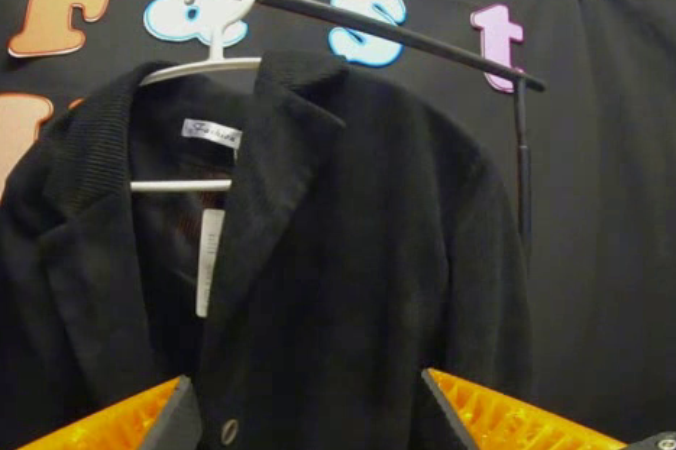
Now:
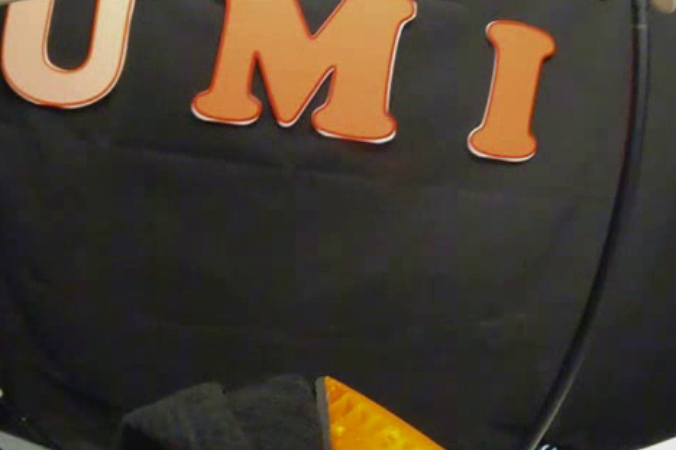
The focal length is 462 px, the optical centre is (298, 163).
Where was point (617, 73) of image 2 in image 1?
[528, 156]
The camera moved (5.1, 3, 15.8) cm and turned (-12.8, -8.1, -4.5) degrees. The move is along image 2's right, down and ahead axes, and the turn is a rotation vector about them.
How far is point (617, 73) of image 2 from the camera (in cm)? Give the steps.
Same point in image 1: (528, 156)
Lens distortion: too large to triangulate
Depth by eye ~ 91.7 cm
